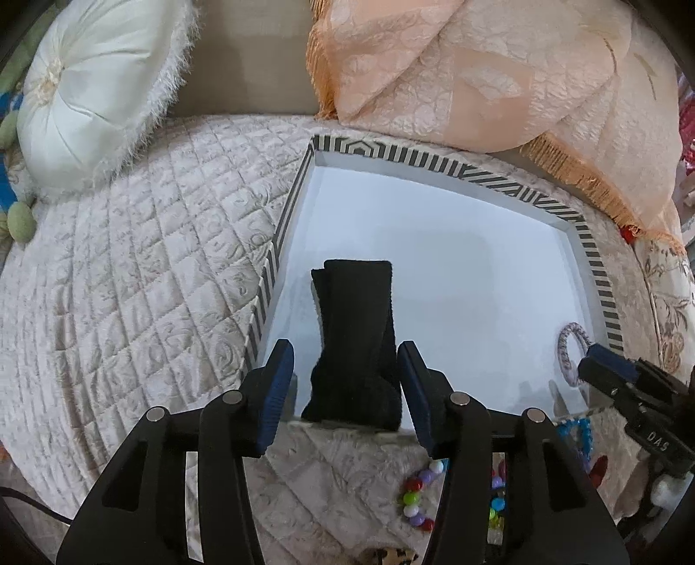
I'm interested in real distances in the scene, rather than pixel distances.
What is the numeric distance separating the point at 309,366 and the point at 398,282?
0.284 ft

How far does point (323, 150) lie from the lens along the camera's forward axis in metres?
0.23

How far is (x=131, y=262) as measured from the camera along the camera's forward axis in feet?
0.60

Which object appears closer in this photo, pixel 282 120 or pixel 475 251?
pixel 475 251

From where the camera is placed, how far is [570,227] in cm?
24.2

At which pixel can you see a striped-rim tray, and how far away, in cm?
[435, 163], 22.5 cm

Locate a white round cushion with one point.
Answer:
(96, 87)

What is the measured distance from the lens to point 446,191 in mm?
243

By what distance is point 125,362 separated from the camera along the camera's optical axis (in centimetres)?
14.6

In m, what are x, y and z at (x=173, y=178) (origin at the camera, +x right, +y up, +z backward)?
(-0.184, 0.115, -0.231)

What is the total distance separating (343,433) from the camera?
14.6cm

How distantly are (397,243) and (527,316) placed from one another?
0.13 m

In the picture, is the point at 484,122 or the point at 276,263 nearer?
the point at 276,263

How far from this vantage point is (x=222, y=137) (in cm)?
27.2

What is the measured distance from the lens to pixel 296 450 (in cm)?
13.8

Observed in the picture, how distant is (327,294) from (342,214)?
0.293ft

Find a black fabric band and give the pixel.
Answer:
(354, 339)

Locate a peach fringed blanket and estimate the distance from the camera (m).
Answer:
(478, 78), 0.213 m

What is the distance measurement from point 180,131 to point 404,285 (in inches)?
14.09

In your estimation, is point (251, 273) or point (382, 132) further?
point (382, 132)

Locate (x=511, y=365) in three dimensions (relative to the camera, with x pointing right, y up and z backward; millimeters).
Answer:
(129, -62, -171)
